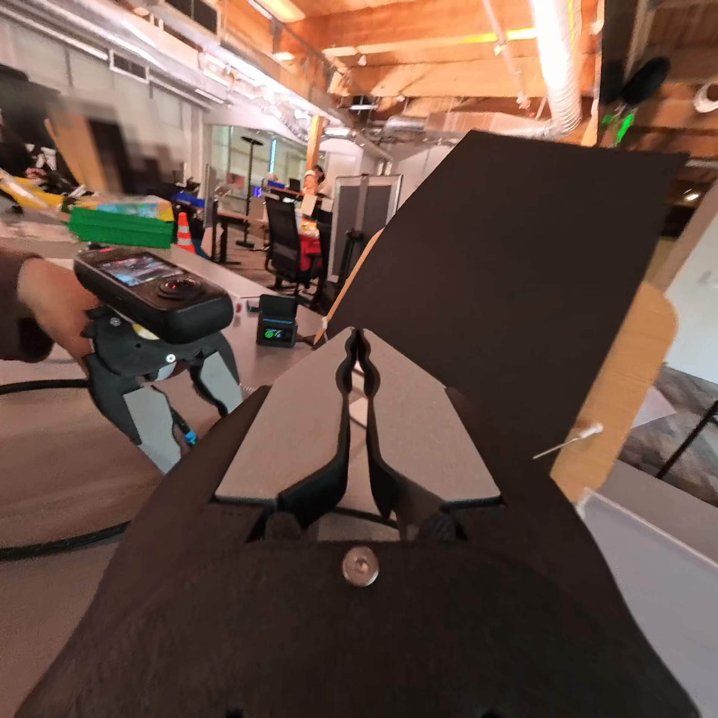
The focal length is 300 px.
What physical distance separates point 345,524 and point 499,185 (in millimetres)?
464

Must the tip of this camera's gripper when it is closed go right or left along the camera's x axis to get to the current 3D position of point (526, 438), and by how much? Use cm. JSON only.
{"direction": "right", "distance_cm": 15.6}

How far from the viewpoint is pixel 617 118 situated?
3871 millimetres

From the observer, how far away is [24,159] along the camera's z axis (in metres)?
3.179

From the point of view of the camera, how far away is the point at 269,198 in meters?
2.585

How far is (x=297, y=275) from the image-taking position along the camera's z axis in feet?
8.821

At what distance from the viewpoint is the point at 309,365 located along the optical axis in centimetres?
10.6

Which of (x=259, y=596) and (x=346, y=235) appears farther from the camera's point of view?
(x=346, y=235)

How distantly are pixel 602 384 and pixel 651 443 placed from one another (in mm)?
2905

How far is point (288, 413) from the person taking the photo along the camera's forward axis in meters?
0.086

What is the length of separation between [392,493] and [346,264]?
873mm

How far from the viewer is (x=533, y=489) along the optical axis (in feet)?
0.218

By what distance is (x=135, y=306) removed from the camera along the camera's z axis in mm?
165

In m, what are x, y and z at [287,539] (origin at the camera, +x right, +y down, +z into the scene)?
(-0.013, 0.034, 0.056)

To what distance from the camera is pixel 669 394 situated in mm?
3500

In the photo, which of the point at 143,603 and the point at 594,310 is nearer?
the point at 143,603

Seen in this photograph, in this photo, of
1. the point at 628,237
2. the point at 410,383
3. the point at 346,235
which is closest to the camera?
the point at 410,383

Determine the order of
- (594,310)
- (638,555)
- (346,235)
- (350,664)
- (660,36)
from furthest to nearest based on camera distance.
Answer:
(660,36) → (346,235) → (594,310) → (638,555) → (350,664)

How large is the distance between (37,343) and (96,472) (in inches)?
4.85

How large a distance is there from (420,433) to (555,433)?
10.13 inches

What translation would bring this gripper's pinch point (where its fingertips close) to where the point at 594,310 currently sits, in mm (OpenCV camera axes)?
(232, -34, 144)

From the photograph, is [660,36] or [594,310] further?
[660,36]

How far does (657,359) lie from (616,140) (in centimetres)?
598.6

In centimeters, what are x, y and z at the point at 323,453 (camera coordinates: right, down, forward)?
(-0.9, 2.3, 7.4)

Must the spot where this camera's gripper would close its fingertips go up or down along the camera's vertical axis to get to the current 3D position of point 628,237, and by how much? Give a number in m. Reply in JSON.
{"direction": "up", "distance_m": 0.117}

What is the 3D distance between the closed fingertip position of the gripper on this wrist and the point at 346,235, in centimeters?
78.5

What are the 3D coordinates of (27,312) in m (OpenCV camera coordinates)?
(-0.246, -0.035, 0.223)
